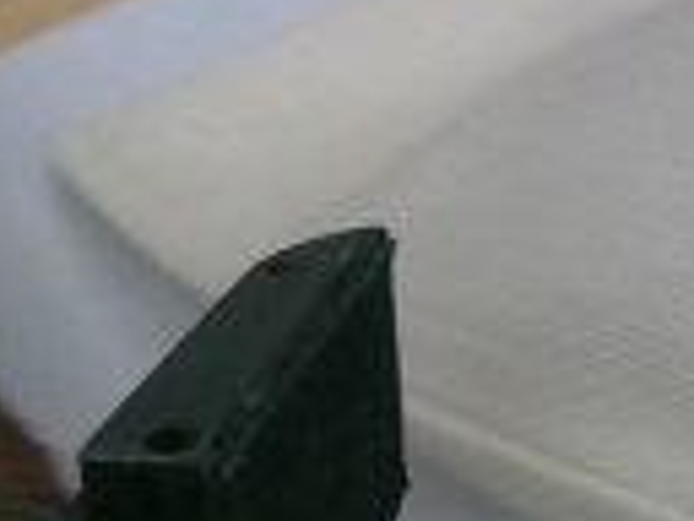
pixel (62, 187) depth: 0.392 metres.
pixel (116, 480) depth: 0.073 metres.
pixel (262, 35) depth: 0.430 metres.
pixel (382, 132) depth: 0.373 metres.
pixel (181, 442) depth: 0.076 metres.
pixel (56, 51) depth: 0.452 metres.
